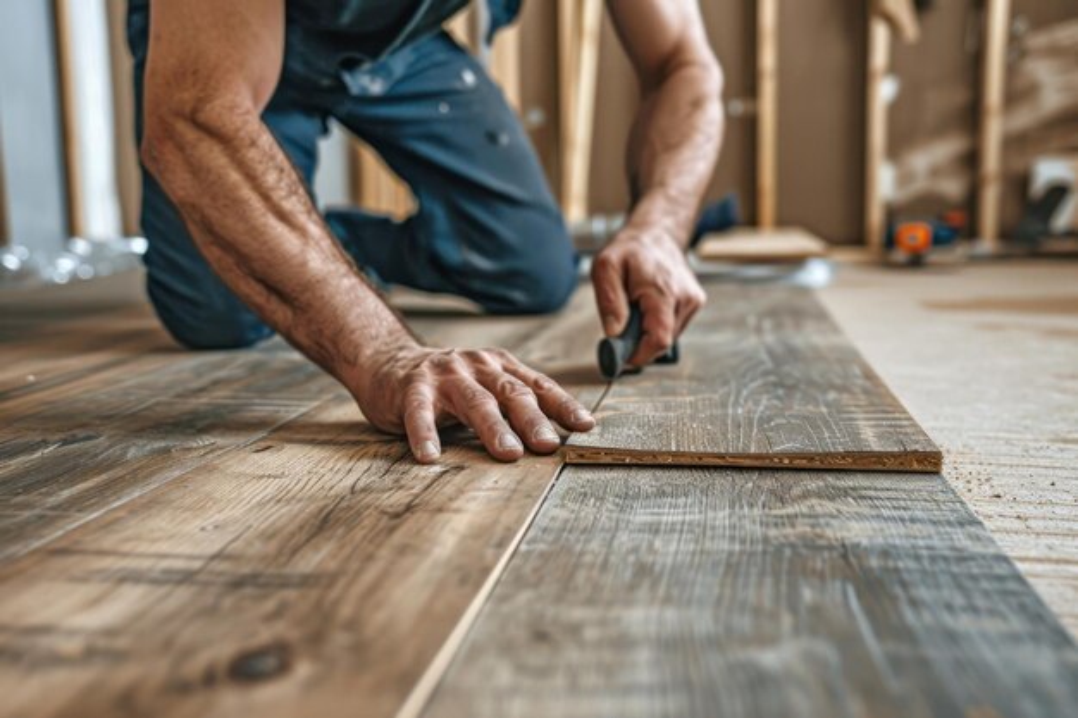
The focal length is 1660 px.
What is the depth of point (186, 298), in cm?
169.8
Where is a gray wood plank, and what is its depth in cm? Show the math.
Location: (760, 395)
Opposite edges: (605, 398), (901, 405)
Size in pixels = sqrt((901 - 605)^2 + (405 - 398)^2) = 296 px
Actual size ≈ 22.9 cm
Distance from the camera = focal length * actual size / size in pixels = 1660 * 22.9 / 296 = 128.4 cm
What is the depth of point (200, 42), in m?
1.22
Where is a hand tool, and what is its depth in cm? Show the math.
Location: (627, 346)
Opposite edges: (600, 364), (675, 341)
Size in pixels = sqrt((675 - 600)^2 + (364 - 341)^2) = 78 px
Actual size ≈ 6.4 cm
Distance from the camera = focal length * actual size / size in pixels = 1660 * 6.4 / 78 = 136.2 cm
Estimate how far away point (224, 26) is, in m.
1.22
